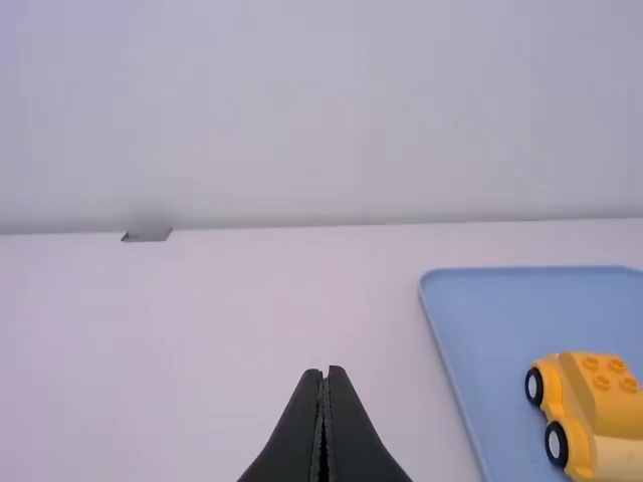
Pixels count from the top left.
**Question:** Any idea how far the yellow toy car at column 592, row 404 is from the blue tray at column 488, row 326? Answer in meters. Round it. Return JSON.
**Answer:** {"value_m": 0.14}

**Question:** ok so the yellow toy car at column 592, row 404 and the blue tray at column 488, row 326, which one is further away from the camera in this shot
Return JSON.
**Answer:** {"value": "blue tray"}

